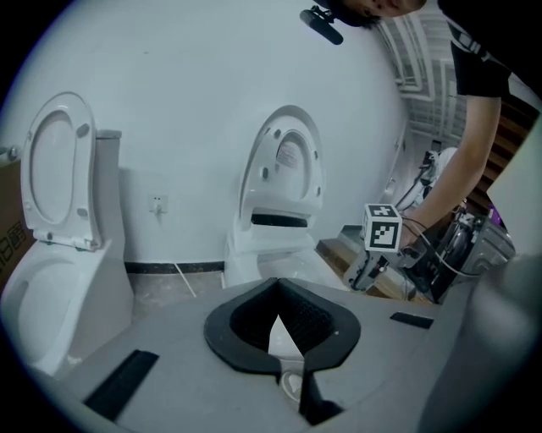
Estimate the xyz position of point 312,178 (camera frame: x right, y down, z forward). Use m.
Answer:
(0.184, -0.173, 0.577)

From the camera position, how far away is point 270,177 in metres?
0.438

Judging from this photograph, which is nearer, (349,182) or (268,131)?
(268,131)

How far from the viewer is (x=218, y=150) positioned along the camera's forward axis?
1.583 feet

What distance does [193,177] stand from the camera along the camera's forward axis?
18.93 inches

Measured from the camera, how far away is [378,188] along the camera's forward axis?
1549 mm

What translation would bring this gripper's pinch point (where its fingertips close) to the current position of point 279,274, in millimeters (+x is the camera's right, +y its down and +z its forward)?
(22, 233, 477)

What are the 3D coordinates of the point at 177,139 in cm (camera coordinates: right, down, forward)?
(-37.2, -29.6, 38.3)

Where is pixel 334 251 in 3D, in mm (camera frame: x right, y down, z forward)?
(594, 353, 1153)

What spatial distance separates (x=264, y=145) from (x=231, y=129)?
190 mm

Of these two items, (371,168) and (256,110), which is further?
(371,168)

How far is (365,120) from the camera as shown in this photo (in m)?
0.841

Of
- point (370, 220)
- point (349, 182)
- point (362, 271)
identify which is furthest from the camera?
point (349, 182)

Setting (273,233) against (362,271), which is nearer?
(362,271)

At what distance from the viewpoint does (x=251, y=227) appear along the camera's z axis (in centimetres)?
46.1

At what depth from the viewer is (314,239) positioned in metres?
1.214

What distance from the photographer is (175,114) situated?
1.100 ft

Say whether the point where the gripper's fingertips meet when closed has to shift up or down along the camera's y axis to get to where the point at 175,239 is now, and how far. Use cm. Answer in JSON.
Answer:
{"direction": "down", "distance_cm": 7.0}

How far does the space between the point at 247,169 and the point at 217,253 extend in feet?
1.803

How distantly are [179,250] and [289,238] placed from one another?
57.8 cm

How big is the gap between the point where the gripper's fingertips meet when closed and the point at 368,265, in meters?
0.245

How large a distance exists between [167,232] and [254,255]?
45.5 centimetres

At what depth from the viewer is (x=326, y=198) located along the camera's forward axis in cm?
101.1

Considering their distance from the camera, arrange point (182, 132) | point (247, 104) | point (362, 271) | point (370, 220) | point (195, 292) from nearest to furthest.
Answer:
point (370, 220) → point (362, 271) → point (182, 132) → point (247, 104) → point (195, 292)

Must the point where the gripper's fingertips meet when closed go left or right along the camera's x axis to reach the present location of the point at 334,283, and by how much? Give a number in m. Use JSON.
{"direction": "right", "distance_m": 0.237}

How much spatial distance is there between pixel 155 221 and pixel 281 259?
0.630m

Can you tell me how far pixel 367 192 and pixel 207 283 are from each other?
186.7 centimetres
